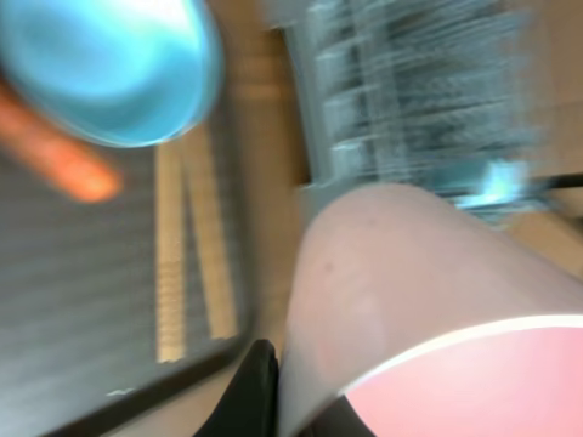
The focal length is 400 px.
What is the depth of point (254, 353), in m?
0.084
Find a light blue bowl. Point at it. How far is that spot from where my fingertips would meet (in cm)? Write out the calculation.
Where the fingertips would meet: pixel (279, 358), depth ≈ 9.5 cm
Light blue bowl: pixel (111, 62), depth ≈ 25.5 cm
Ahead = object depth - fingertip depth = 25.5 - 9.5 = 16.0 cm
Right of the fingertips ≈ -11.1 cm
Down from the fingertips ≈ -13.6 cm
Total distance = √(ahead² + right² + down²) = √(16.0² + (-11.1)² + (-13.6)²) = 23.8 cm
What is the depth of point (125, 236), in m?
0.269
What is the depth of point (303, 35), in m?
0.353
